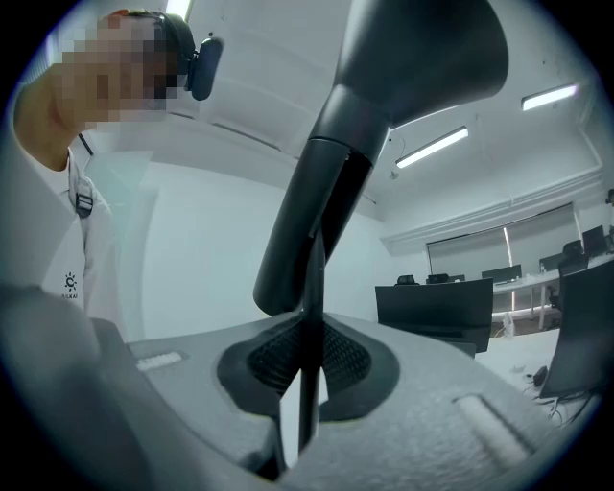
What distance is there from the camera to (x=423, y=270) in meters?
2.800

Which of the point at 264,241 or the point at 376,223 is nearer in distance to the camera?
the point at 264,241

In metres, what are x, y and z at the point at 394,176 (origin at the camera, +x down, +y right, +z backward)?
(-1.219, 1.600, -2.328)

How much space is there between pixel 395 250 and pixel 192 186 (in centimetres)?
424.9

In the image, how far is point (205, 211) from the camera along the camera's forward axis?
4.712 ft

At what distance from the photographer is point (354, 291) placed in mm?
2317

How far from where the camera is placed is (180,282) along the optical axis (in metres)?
1.122

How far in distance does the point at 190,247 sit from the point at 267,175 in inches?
59.09

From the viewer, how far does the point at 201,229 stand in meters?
1.369

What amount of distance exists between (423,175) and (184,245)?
4.534m

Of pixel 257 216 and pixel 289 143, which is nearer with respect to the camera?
pixel 257 216

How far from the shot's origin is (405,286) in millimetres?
690

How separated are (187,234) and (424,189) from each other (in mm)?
4384

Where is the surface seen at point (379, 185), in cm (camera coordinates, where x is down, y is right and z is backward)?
(-146.0, 181.2, -335.9)

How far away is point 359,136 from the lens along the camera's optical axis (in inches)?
3.69

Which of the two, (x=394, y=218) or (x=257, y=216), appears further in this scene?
(x=394, y=218)

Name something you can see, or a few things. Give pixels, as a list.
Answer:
- shade (413, 58)

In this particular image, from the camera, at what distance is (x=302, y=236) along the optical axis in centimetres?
10.9
